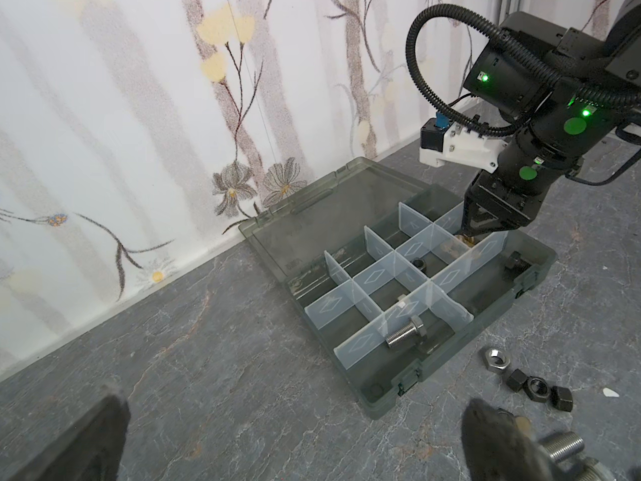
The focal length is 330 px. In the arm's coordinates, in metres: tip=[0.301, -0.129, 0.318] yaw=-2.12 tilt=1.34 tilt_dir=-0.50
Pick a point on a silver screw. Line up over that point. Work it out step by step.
Silver screw: pixel (406, 333)
Where the gripper would land: below the image
Gap right in the image ~ 0.083 m
Gap up in the image ~ 0.189 m
Image right, in the arm's axes = (cos(yaw), sin(yaw)) = (cos(-2.12), sin(-2.12)) = (-0.522, -0.853)
Image up, in the arm's axes = (-sin(yaw), cos(yaw)) = (0.853, -0.522)
Move = gap right * image right + gap up * image up = 0.083 * (-0.522, -0.853) + 0.189 * (0.853, -0.522) = (0.118, -0.169) m
Goal = tip + move = (0.301, -0.129) + (0.118, -0.169) = (0.419, -0.298) m
Length of the move = sqrt(0.118**2 + (-0.169)**2) = 0.206 m
Lined up before the move (within 0.02 m)? 0.206 >= 0.02, so no
